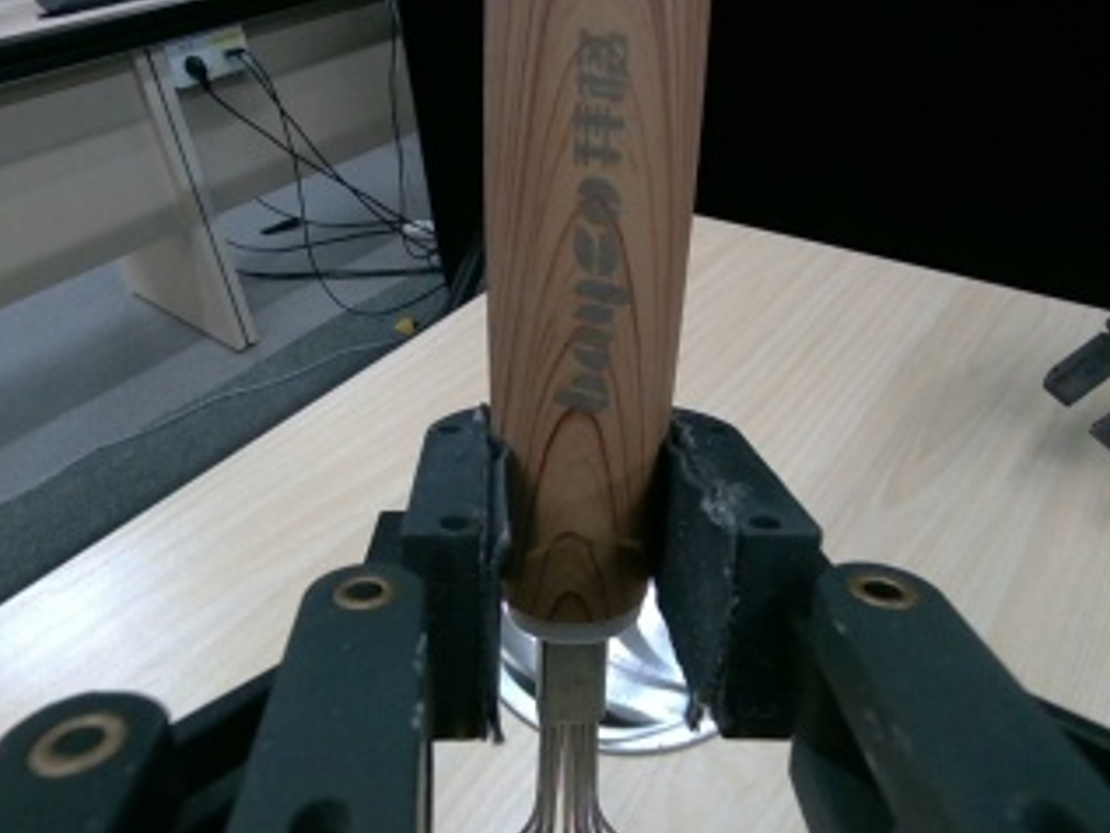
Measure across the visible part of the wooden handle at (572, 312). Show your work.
Physical size ~ 2.3 cm
Opposite edges: (493, 310), (682, 315)
Size in the image = sqrt((682 - 493)**2 + (315 - 310)**2) = 189 px
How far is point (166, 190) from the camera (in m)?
1.318
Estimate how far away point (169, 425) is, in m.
1.380
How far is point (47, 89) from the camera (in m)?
1.130
